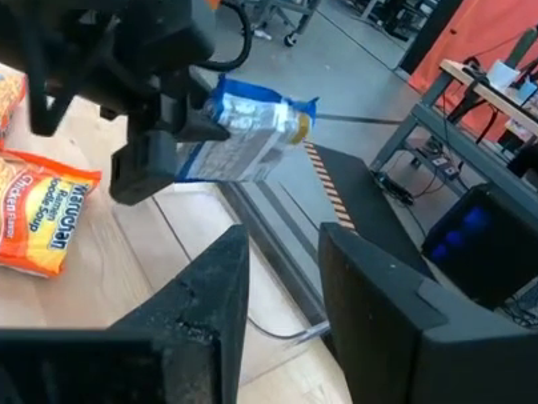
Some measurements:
gripper tip distance to the orange Maruchan noodle packet located at (3, 224) (mm): 318
